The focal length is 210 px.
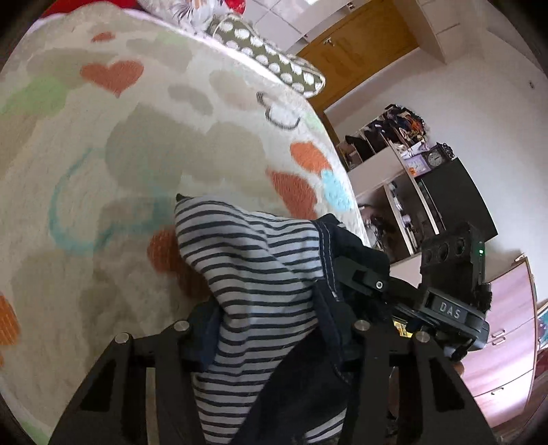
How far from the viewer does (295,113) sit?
1.429 feet

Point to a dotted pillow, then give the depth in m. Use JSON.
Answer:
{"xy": [271, 55], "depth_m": 0.451}

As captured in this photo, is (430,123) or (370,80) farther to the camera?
(370,80)

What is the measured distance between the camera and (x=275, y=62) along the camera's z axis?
0.472 meters

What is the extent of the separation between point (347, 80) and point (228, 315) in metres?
3.200

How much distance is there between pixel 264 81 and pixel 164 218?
47.2 cm

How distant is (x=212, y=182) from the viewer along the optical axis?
0.190m

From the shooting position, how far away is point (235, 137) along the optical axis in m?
0.244

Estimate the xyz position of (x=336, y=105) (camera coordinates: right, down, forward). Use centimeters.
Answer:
(94.6, -183.7, 261.4)

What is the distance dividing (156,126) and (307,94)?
0.582 meters

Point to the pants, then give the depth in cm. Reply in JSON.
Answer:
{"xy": [260, 274], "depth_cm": 10.8}

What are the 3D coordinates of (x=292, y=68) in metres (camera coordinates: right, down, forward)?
(0.061, -0.485, 0.496)

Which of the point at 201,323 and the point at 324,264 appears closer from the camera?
the point at 201,323

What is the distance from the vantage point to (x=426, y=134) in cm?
153.0

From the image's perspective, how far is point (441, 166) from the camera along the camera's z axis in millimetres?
1325

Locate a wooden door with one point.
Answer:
[356,48]

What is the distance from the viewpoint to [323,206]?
12.47 inches

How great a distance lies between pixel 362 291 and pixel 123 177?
0.197 metres

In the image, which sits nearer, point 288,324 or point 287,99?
point 288,324

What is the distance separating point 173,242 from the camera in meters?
0.140
